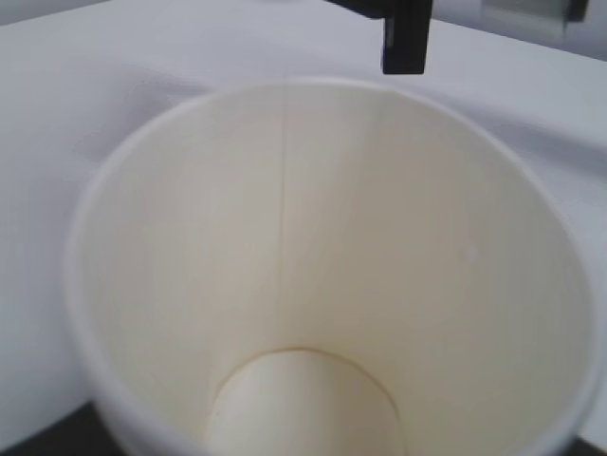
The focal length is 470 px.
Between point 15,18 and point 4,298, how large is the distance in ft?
1.107

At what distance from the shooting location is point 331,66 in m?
0.408

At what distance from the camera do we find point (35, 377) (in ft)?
0.485

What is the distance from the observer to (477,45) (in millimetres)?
503

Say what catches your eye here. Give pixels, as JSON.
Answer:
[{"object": "cup", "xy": [313, 286]}]

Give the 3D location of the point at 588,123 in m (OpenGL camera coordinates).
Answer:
(0.216, 0.067, -0.358)

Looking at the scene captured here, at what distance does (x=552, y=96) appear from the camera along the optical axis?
399 millimetres

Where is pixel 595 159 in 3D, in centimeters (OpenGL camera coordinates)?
(19.3, 3.5, -31.1)

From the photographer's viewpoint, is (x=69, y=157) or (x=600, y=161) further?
(x=600, y=161)

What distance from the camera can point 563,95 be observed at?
0.402 metres

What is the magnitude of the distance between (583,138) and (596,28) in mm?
274

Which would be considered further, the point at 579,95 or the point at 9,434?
the point at 579,95

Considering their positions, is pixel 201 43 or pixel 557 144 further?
pixel 201 43

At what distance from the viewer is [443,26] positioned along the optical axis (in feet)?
1.829

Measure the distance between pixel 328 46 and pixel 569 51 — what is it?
0.299 meters

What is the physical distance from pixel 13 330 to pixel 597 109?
0.424m

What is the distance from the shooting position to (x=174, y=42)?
41.5 centimetres

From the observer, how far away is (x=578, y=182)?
283 millimetres
